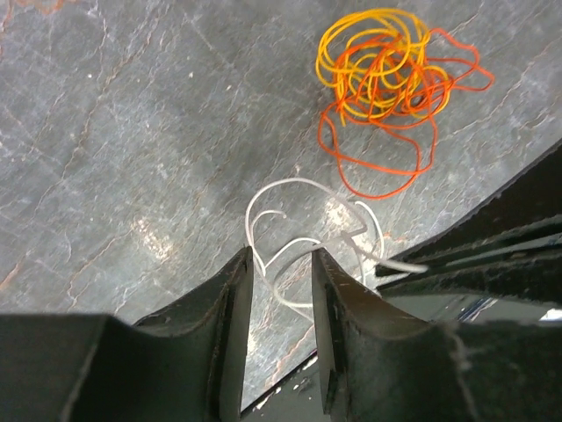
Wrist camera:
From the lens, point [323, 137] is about 25.2cm away.
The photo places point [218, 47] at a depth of 23.1cm.
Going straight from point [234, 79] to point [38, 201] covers 15.1cm.
